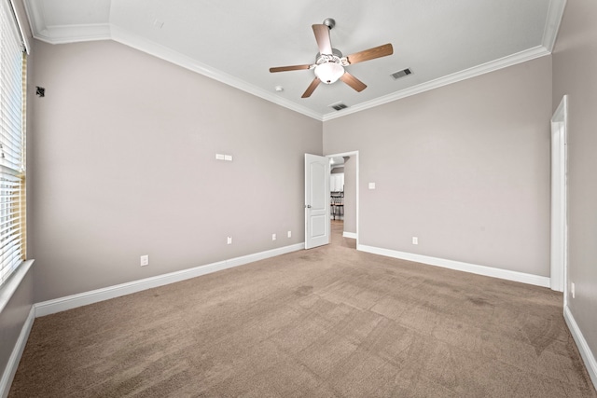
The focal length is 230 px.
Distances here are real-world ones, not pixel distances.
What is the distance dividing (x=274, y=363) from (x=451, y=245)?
342 centimetres

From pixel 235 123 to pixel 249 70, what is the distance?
84 centimetres

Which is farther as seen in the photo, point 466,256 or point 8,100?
point 466,256

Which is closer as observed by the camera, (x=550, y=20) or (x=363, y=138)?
(x=550, y=20)

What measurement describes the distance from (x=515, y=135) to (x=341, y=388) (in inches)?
152

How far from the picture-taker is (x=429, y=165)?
4.02 meters

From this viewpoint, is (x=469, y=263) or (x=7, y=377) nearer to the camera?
(x=7, y=377)

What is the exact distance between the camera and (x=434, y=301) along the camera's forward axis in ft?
8.54

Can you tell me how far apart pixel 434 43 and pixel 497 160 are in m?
1.90

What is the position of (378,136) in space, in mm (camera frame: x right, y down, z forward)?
(1603, -1256, 4672)

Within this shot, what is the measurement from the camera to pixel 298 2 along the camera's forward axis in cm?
228

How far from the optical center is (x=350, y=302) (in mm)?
2578

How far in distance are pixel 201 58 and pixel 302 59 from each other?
142 cm

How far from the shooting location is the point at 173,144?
10.4 ft

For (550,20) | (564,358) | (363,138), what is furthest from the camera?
(363,138)

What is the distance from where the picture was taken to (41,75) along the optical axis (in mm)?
2322

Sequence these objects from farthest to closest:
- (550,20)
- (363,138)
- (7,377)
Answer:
(363,138)
(550,20)
(7,377)

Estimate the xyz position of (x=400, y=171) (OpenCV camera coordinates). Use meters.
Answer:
(1.92, -0.51, 4.36)

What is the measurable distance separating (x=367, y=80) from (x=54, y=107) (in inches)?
161

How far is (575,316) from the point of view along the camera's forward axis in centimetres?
197

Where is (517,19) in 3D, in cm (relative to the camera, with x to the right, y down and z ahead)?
(236, -195, 251)

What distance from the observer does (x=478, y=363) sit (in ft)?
5.39

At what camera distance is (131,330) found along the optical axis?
206cm
